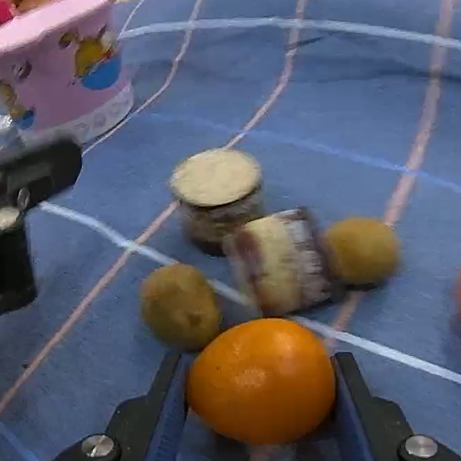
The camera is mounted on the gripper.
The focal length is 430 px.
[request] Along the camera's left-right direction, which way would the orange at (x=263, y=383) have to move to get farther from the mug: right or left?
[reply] right
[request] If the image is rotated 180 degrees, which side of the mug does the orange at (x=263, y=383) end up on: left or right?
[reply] left
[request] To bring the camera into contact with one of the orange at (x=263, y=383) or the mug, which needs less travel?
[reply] the orange
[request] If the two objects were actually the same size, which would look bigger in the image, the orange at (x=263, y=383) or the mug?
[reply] the orange
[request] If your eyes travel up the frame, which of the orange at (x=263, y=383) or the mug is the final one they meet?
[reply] the mug
